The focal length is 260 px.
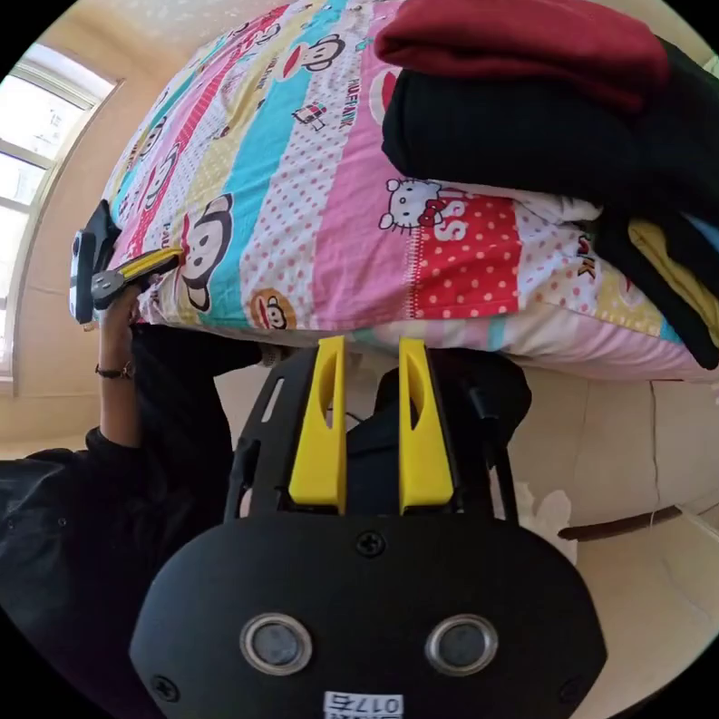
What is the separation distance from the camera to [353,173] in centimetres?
29.0

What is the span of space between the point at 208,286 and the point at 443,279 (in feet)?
1.141

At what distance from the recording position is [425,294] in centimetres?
26.6

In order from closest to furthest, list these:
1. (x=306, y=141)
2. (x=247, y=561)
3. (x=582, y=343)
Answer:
(x=247, y=561) < (x=582, y=343) < (x=306, y=141)

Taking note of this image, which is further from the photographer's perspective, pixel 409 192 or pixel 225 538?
pixel 409 192

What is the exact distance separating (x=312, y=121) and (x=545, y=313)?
0.475 meters

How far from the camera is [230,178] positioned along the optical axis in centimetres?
35.9

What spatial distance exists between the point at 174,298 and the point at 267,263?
0.242 metres

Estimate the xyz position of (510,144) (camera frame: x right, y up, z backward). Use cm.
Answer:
(13.0, 18.6, -14.9)

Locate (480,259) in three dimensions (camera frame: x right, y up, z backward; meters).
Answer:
(0.127, 0.105, -0.239)

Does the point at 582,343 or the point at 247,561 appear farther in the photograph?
the point at 582,343

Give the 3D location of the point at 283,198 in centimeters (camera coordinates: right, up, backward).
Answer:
(-11.4, 23.2, -31.9)

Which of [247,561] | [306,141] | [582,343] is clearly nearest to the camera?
[247,561]

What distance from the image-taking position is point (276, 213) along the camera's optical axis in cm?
31.9

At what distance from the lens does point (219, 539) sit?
0.046 meters

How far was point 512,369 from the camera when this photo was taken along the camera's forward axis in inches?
11.51

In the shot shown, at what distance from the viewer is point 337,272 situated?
288 mm

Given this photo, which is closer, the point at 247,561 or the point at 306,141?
the point at 247,561

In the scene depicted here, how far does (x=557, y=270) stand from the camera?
0.218 meters

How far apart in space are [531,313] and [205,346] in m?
0.744

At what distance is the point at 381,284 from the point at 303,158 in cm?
25.9

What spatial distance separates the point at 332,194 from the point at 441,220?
0.149 meters

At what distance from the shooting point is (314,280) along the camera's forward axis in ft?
0.986
